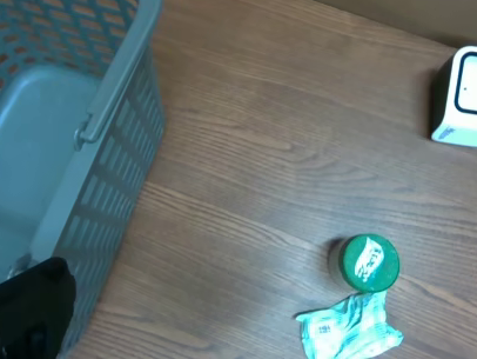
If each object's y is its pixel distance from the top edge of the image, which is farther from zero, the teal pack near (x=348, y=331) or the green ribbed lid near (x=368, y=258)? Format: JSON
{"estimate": "the teal pack"}

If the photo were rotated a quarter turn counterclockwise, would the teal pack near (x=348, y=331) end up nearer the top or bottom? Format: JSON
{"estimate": "top"}

